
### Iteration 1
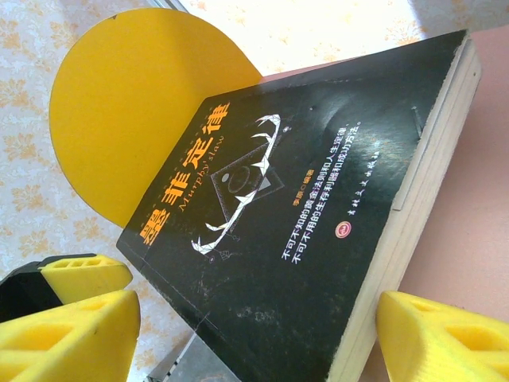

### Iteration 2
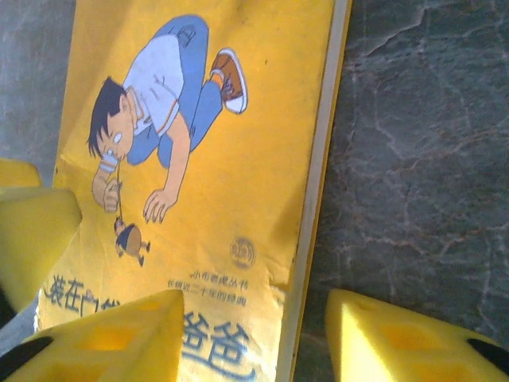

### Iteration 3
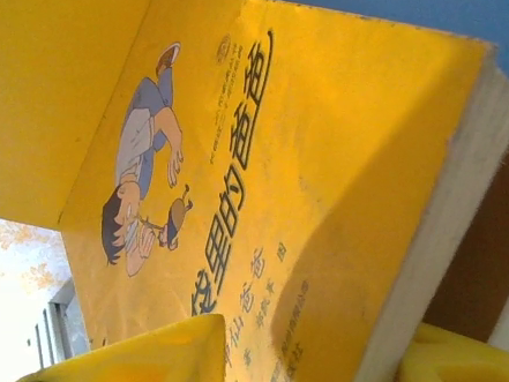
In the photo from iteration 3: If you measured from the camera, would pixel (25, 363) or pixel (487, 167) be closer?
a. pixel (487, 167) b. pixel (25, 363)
a
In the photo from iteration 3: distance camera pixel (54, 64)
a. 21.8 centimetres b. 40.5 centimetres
a
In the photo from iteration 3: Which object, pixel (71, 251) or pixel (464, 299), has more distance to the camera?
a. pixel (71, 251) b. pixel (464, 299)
a
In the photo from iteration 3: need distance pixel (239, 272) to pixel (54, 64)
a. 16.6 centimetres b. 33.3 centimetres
a
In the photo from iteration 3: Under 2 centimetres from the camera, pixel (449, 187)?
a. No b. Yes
a
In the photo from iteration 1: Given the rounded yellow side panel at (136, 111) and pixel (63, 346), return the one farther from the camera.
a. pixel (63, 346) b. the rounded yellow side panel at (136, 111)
b
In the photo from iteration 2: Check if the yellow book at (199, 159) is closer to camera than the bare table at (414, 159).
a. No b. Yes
a
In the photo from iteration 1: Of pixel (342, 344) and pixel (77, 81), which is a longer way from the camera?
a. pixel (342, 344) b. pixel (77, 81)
b
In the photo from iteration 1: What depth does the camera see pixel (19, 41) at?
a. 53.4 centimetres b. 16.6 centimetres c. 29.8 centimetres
a
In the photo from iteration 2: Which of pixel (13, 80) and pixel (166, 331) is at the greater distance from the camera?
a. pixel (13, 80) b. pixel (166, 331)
a
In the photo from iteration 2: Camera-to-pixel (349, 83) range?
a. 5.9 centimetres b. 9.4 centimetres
b
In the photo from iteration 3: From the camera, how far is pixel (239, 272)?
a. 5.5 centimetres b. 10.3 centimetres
b
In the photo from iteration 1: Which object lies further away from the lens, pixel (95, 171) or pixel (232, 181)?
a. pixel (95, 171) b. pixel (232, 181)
a
